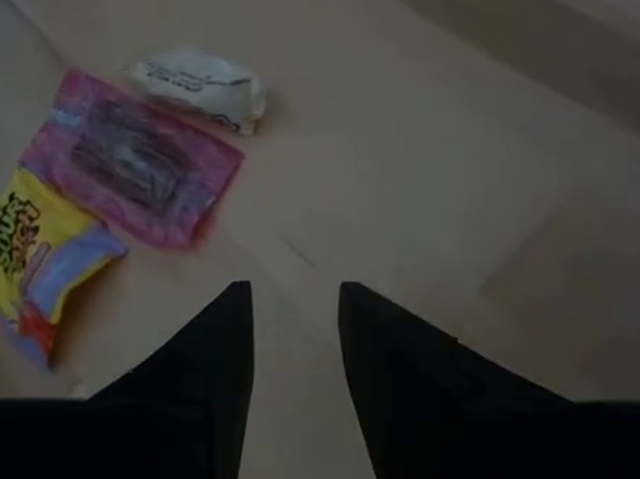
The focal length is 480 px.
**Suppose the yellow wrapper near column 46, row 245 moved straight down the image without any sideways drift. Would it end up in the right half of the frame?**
no

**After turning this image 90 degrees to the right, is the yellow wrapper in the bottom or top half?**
top

